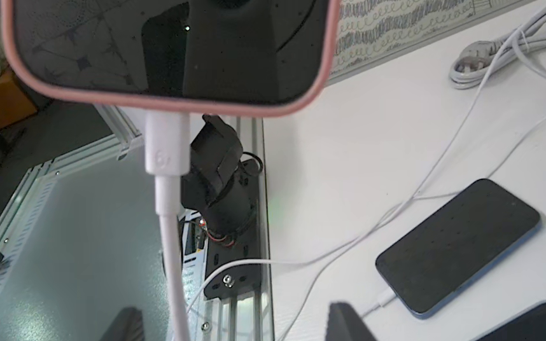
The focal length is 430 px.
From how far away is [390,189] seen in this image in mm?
531

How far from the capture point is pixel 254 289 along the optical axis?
516mm

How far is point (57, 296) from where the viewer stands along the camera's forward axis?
0.64m

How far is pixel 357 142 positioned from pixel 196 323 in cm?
29.5

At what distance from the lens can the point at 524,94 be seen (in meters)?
0.54

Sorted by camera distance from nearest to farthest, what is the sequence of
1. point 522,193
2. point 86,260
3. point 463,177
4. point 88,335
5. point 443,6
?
point 522,193
point 463,177
point 88,335
point 86,260
point 443,6

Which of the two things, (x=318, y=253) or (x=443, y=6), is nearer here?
(x=318, y=253)

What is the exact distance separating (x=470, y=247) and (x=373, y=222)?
10.2 cm

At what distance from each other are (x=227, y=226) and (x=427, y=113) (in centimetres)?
29.8

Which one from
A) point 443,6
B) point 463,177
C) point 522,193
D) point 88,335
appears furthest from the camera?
point 443,6

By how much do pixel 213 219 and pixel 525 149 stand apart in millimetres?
359

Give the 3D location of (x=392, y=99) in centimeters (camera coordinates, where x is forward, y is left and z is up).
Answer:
(63.2, -17.1, 9.9)

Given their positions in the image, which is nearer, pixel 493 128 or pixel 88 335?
pixel 493 128

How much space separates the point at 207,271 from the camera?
549 mm

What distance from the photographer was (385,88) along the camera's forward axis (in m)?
0.65

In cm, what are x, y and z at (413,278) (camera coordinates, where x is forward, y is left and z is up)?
(44.5, -13.0, -9.1)

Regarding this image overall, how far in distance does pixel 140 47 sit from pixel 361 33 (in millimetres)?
730

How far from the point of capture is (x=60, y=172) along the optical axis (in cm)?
89.3

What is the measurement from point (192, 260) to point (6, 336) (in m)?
0.30

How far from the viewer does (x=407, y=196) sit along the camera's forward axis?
515 millimetres

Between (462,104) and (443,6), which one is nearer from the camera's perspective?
(462,104)

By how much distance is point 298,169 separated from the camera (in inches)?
24.27

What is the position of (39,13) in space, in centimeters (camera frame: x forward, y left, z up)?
(8.2, 4.9, 3.1)
